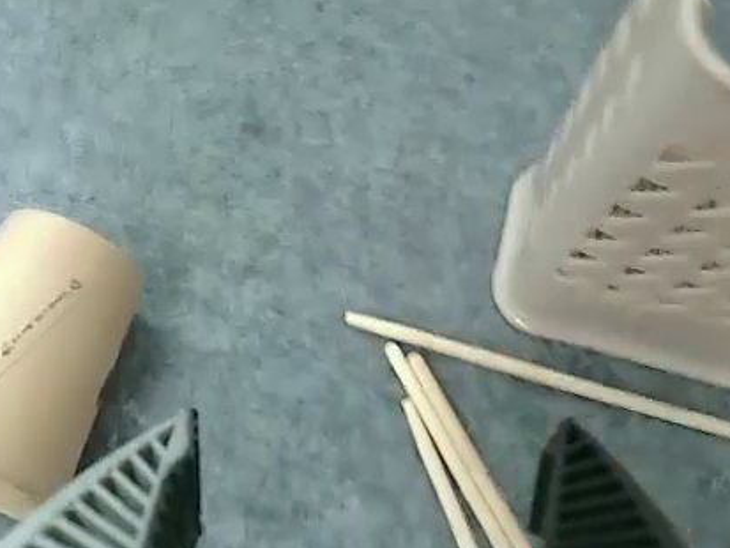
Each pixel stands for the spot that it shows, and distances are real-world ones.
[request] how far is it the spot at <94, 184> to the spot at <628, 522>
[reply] 26.0 centimeters.
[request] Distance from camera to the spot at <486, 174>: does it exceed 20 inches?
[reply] No.
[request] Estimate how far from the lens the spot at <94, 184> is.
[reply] 31.0 centimeters.
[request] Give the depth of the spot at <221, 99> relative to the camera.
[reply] 32.3 centimeters.
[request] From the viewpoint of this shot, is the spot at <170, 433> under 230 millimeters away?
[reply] Yes.
